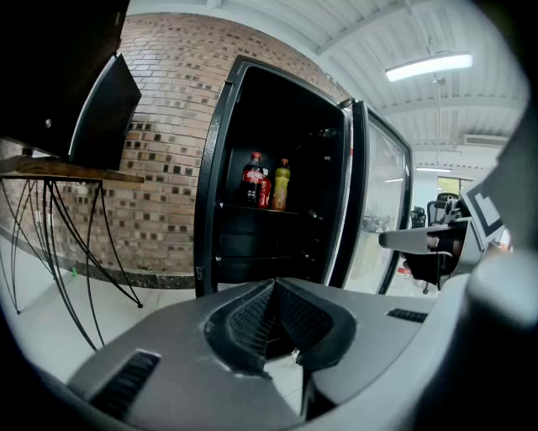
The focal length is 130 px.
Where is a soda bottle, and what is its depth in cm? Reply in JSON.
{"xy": [253, 172], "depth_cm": 34.8}
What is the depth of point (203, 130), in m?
0.681
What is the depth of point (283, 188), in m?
0.513
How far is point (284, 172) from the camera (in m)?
0.511
